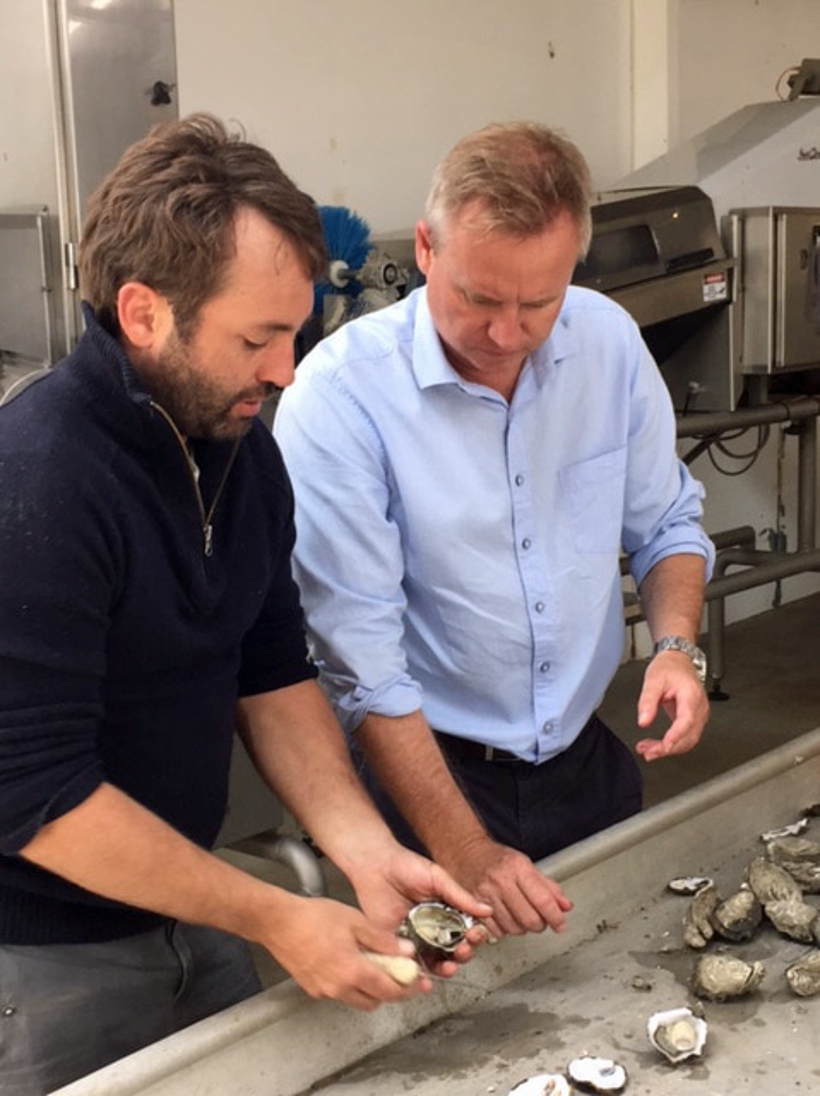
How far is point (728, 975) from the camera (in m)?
1.173
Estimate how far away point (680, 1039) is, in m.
1.090
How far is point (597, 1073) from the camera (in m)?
1.040
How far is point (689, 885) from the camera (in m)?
1.395
